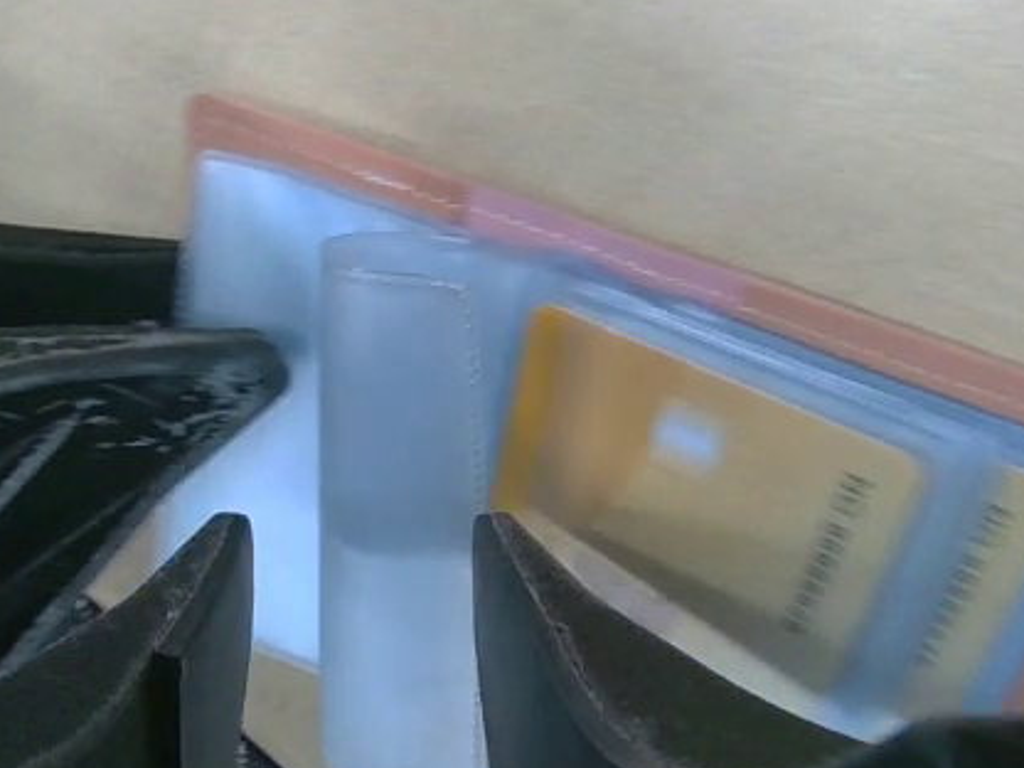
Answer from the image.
Question: how far away is the gold card at x=724, y=491 from the camera in this shot
Answer: The gold card at x=724, y=491 sits about 15.0 cm away.

Question: From end to end, how long is the gold card at x=724, y=491?
Answer: It's about 5.6 cm long.

